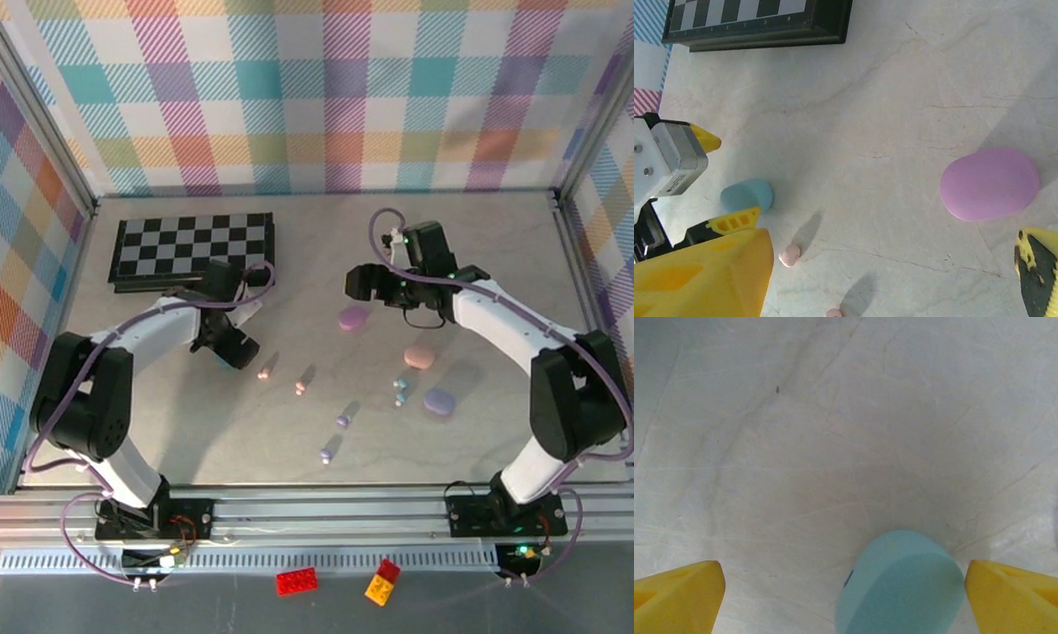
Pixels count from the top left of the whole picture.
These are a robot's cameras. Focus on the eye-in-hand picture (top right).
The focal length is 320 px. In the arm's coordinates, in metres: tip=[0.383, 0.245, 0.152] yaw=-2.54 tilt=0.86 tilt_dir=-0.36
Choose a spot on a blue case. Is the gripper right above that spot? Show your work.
Blue case: at (747, 194)
Spot straight below the gripper: (999, 217)
Error right in the image ≈ -0.257 m
Error up in the image ≈ 0.015 m
Image right, in the arm's axes = (cos(yaw), sin(yaw)) = (cos(-2.54), sin(-2.54)) = (-0.824, -0.566)
Image up, in the arm's axes = (-sin(yaw), cos(yaw)) = (0.566, -0.824)
Move = error right · image right + error up · image up = -0.257 · (-0.824, -0.566) + 0.015 · (0.566, -0.824) = (0.220, 0.133) m
Goal = tip + move = (0.383, 0.245) + (0.220, 0.133) = (0.603, 0.378) m
Distance to move = √(0.220² + 0.133²) = 0.257 m
Lined up (within 0.02 m)? 0.257 ≥ 0.02, so no
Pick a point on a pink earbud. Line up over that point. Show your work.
Pink earbud: at (789, 254)
Spot straight below the gripper: (999, 217)
Error right in the image ≈ -0.207 m
Error up in the image ≈ -0.042 m
Image right, in the arm's axes = (cos(yaw), sin(yaw)) = (cos(-2.54), sin(-2.54)) = (-0.824, -0.566)
Image up, in the arm's axes = (-sin(yaw), cos(yaw)) = (0.566, -0.824)
Move = error right · image right + error up · image up = -0.207 · (-0.824, -0.566) + (-0.042) · (0.566, -0.824) = (0.147, 0.152) m
Goal = tip + move = (0.383, 0.245) + (0.147, 0.152) = (0.530, 0.397) m
Distance to move = √(0.147² + 0.152²) = 0.211 m
Lined up before moving (within 0.02 m)? 0.211 ≥ 0.02, so no
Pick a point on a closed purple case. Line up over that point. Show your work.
Closed purple case: at (989, 182)
Spot straight below the gripper: (999, 217)
Error right in the image ≈ -0.003 m
Error up in the image ≈ 0.020 m
Image right, in the arm's axes = (cos(yaw), sin(yaw)) = (cos(-2.54), sin(-2.54)) = (-0.824, -0.566)
Image up, in the arm's axes = (-sin(yaw), cos(yaw)) = (0.566, -0.824)
Move = error right · image right + error up · image up = -0.003 · (-0.824, -0.566) + 0.020 · (0.566, -0.824) = (0.014, -0.015) m
Goal = tip + move = (0.383, 0.245) + (0.014, -0.015) = (0.397, 0.230) m
Distance to move = √(0.014² + (-0.015)²) = 0.021 m
Lined up before moving (within 0.02 m)? 0.021 ≥ 0.02, so no
